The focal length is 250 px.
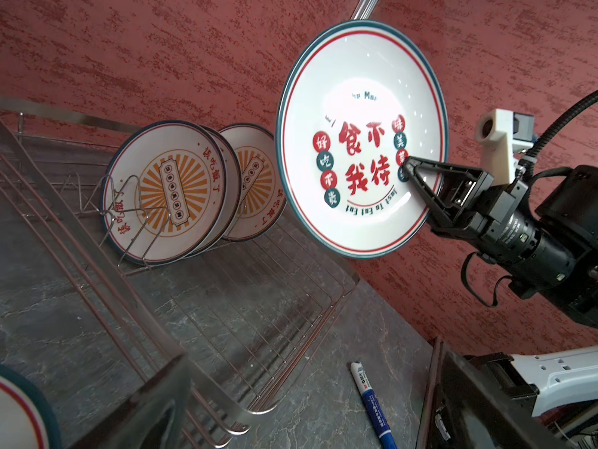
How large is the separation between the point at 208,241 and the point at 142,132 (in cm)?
17.0

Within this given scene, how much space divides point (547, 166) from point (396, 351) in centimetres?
53.8

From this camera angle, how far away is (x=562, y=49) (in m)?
0.53

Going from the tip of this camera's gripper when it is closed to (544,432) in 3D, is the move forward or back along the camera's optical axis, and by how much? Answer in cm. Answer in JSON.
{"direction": "back", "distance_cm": 3.8}

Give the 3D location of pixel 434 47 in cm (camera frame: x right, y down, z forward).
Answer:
(38.0, -46.2, 67.8)

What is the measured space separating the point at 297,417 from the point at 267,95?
718mm

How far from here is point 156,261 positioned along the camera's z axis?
0.32 m

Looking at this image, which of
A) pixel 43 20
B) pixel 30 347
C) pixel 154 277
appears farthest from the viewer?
pixel 43 20

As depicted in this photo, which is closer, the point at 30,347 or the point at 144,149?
the point at 30,347

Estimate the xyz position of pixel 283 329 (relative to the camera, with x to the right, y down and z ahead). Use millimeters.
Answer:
(-23, 155, 401)

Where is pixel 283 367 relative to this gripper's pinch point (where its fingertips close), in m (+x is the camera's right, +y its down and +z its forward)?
(-0.026, 0.133, 0.254)

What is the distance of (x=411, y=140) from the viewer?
0.27m

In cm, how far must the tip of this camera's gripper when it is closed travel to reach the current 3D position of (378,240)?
18.0

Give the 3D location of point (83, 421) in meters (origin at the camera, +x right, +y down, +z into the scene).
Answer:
(-0.169, 0.145, 0.211)

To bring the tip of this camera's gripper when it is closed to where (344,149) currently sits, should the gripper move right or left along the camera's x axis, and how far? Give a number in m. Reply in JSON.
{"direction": "right", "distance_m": 0.039}

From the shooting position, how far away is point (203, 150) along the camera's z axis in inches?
13.58

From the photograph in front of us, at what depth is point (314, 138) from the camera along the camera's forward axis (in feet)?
0.73

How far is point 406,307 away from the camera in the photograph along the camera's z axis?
738mm

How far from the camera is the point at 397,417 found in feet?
1.26

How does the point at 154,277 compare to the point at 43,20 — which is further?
the point at 43,20

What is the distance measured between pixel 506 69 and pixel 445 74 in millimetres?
138

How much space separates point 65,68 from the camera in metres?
0.44

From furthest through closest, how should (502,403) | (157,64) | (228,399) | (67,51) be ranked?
(157,64), (67,51), (228,399), (502,403)

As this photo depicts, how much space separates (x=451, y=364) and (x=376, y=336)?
489mm

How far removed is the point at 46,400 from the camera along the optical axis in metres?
0.21

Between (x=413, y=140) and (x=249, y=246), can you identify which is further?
(x=249, y=246)

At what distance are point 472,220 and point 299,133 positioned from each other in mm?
178
